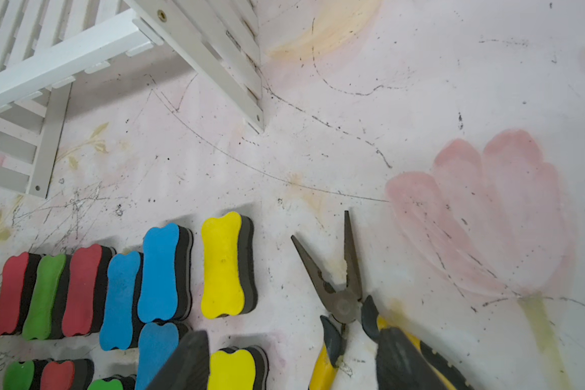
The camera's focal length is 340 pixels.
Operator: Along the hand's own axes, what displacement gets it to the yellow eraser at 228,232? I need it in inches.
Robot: left 1.9 / down 3.2 / forward 5.8
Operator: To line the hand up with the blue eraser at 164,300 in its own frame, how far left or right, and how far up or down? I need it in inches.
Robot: left 3.9 / down 5.1
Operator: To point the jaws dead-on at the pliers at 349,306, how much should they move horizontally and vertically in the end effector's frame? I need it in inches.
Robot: right 1.5 / down 3.7
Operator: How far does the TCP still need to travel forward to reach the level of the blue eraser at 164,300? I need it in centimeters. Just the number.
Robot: 12.8
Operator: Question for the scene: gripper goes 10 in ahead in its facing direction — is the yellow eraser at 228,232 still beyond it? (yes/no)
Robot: no
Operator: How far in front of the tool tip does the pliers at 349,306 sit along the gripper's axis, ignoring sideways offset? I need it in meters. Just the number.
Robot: 0.093
